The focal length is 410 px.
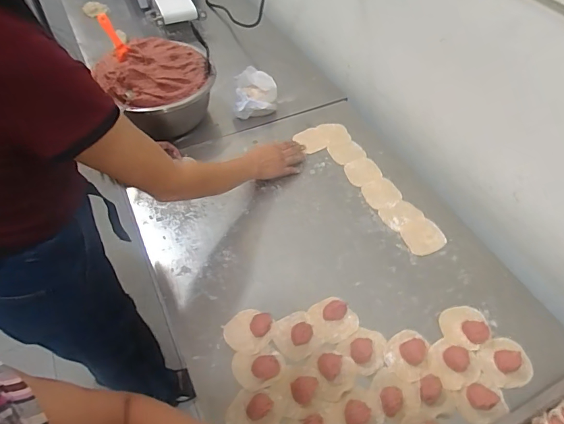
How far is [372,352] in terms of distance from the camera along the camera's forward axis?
2.242 ft

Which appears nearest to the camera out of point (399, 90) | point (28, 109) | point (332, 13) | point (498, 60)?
point (28, 109)

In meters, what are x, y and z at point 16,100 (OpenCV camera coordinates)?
(-0.329, -0.138, 0.511)

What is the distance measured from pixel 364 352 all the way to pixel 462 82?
0.573 metres

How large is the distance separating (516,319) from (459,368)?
0.155 m

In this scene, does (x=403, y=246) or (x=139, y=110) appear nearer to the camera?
(x=403, y=246)

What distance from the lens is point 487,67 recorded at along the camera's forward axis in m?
0.784

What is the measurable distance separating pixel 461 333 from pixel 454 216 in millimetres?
299

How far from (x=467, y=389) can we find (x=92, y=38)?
1598 mm

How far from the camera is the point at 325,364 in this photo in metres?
0.659

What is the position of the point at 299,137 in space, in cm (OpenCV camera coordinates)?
(4.4, -19.0, 104.9)

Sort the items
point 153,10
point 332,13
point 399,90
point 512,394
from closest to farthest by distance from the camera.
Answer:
point 512,394
point 399,90
point 332,13
point 153,10

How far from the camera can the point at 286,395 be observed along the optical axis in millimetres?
642

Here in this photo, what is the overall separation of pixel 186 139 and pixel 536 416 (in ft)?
2.995

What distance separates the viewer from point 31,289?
0.687m

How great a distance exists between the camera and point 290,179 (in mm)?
950

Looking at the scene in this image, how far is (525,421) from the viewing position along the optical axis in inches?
23.55

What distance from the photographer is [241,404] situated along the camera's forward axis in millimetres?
641

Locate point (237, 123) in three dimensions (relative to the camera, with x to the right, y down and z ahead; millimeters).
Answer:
(-120, -239, 1118)

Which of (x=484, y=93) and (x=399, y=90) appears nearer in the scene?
(x=484, y=93)

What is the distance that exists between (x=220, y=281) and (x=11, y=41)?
1.592 feet

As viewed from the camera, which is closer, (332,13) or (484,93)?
(484,93)

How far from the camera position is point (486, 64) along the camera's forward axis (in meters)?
0.783
